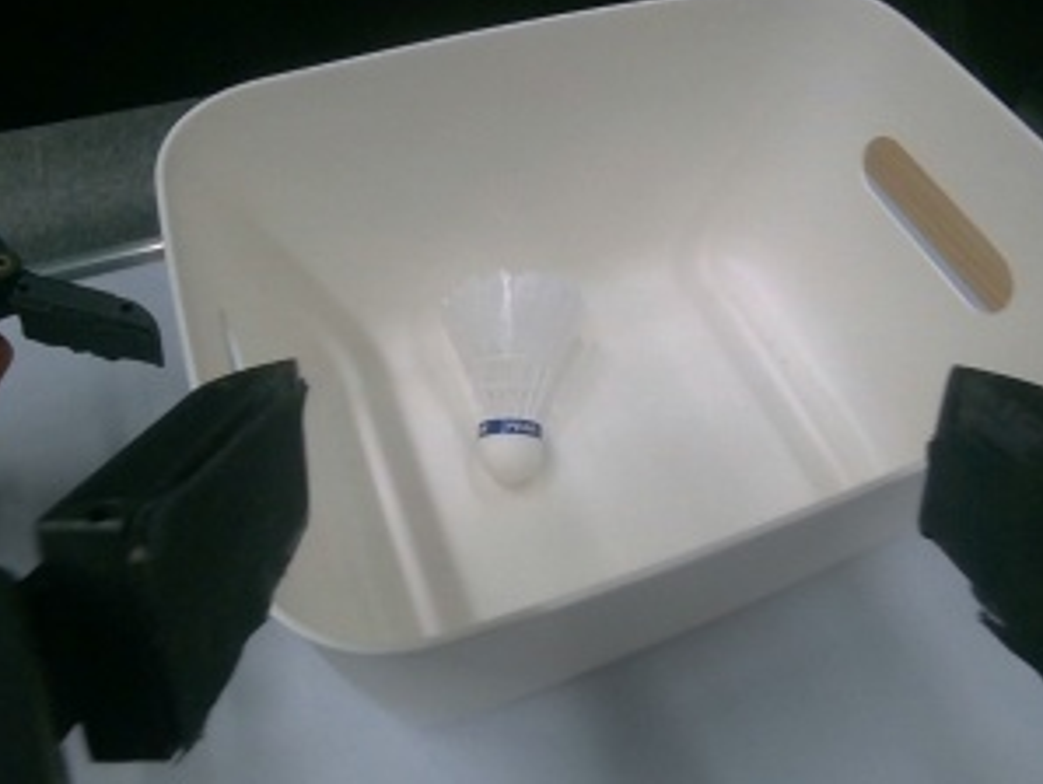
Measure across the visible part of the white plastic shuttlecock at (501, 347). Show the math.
Real size ≈ 7.1 cm
Endpoints: (477, 445), (520, 275)
Apparent size = √((520 − 477)² + (445 − 275)²) = 175 px
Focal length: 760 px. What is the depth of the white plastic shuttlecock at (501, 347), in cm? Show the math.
Distance from the camera = focal length × real size ÷ apparent size = 760 × 7.1 ÷ 175 = 30.8 cm
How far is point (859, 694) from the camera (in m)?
0.285
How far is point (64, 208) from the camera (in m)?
1.225
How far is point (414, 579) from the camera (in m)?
0.300
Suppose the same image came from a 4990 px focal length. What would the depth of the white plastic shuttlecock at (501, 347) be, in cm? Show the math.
Distance from the camera = focal length × real size ÷ apparent size = 4990 × 7.1 ÷ 175 = 202.5 cm
